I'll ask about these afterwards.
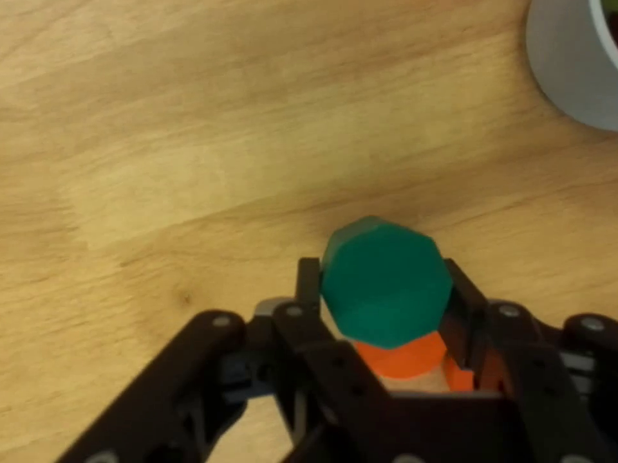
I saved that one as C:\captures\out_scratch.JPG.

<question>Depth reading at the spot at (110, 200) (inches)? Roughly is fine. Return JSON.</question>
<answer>{"value_in": 8}</answer>
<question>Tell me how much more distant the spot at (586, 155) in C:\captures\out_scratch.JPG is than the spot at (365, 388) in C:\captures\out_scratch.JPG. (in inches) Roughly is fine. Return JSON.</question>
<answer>{"value_in": 4}</answer>
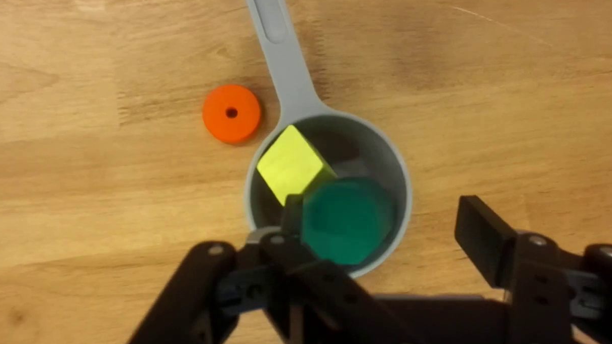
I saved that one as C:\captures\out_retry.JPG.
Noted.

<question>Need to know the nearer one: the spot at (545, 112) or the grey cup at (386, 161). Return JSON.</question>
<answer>{"value": "grey cup at (386, 161)"}</answer>
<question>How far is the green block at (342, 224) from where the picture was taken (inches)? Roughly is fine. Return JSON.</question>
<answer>{"value_in": 7}</answer>
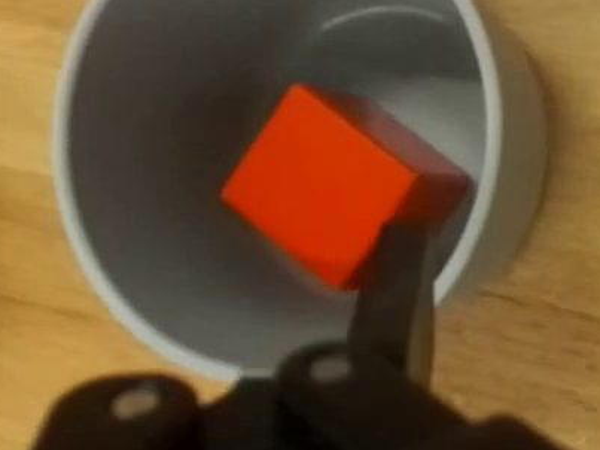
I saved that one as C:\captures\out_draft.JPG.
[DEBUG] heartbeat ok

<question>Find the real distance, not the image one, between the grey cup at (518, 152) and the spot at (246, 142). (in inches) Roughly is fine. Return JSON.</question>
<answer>{"value_in": 3}</answer>
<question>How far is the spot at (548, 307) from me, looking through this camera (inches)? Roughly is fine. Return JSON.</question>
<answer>{"value_in": 9}</answer>
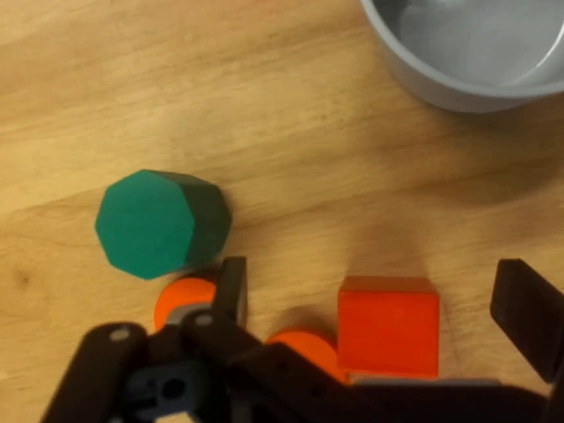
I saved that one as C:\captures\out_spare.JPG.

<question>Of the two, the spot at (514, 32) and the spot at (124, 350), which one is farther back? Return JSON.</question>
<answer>{"value": "spot at (514, 32)"}</answer>
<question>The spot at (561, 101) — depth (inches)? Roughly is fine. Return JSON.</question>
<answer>{"value_in": 7}</answer>
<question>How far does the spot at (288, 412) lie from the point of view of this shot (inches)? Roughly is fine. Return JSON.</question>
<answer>{"value_in": 3}</answer>
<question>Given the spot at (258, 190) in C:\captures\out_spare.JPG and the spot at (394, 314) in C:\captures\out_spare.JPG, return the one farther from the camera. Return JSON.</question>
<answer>{"value": "spot at (258, 190) in C:\\captures\\out_spare.JPG"}</answer>
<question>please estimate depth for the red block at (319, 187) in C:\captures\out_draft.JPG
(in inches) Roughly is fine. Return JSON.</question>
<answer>{"value_in": 8}</answer>
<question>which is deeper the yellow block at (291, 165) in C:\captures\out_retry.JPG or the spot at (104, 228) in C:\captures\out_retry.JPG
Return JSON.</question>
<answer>{"value": "spot at (104, 228) in C:\\captures\\out_retry.JPG"}</answer>
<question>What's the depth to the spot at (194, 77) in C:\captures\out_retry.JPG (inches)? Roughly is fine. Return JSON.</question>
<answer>{"value_in": 10}</answer>
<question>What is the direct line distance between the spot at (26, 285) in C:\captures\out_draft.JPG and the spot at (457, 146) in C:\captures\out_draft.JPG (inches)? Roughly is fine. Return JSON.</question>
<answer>{"value_in": 5}</answer>
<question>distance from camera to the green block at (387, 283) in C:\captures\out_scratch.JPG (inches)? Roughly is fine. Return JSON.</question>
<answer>{"value_in": 6}</answer>
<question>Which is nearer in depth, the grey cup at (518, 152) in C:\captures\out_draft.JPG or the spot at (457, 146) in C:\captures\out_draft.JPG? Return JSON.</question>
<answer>{"value": "grey cup at (518, 152) in C:\\captures\\out_draft.JPG"}</answer>
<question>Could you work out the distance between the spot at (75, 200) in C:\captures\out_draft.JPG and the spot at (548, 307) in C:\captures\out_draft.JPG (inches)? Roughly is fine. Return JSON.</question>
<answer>{"value_in": 4}</answer>
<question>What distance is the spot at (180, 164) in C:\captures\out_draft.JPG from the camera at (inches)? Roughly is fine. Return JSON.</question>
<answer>{"value_in": 9}</answer>
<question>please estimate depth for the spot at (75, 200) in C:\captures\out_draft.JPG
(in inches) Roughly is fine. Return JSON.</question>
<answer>{"value_in": 8}</answer>
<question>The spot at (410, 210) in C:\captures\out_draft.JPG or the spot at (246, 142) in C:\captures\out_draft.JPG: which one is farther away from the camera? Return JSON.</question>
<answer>{"value": "spot at (246, 142) in C:\\captures\\out_draft.JPG"}</answer>
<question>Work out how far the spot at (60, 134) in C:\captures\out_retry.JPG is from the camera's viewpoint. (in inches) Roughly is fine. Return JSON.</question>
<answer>{"value_in": 9}</answer>
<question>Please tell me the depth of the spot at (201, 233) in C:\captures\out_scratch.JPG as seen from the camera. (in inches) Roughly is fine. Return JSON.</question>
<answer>{"value_in": 8}</answer>
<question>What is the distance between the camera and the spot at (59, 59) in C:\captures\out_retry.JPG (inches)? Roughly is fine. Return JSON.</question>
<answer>{"value_in": 9}</answer>
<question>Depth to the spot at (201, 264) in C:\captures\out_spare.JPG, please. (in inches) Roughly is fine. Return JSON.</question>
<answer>{"value_in": 8}</answer>
